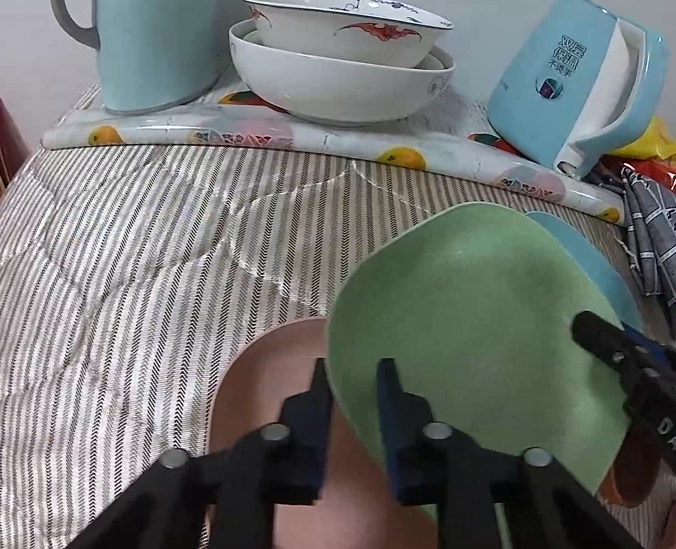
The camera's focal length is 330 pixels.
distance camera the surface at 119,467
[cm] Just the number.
11.6
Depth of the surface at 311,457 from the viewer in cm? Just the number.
7.2
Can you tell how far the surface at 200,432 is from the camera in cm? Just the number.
13.5
